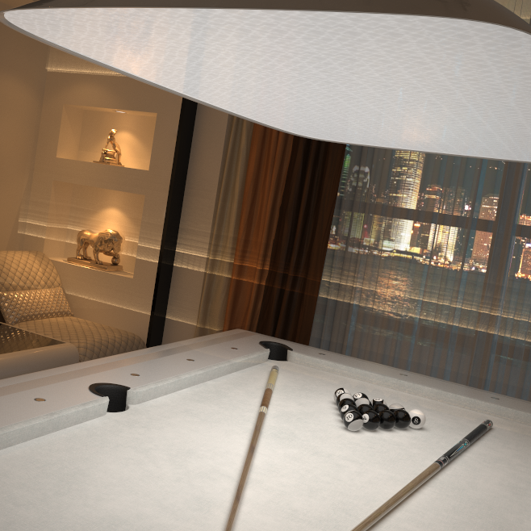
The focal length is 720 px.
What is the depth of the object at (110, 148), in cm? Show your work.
Edges: (111, 128), (111, 165)
Real size ≈ 23.8 cm
Apparent size = 165 − 128 = 37 px
Distance = focal length × real size ÷ apparent size = 720 × 23.8 ÷ 37 = 463.1 cm
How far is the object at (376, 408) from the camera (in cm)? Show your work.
Edges: (336, 405), (424, 423)
Real size ≈ 27.0 cm
Apparent size = √((424 − 336)² + (423 − 405)²) = 90 px
Distance = focal length × real size ÷ apparent size = 720 × 27.0 ÷ 90 = 216.0 cm
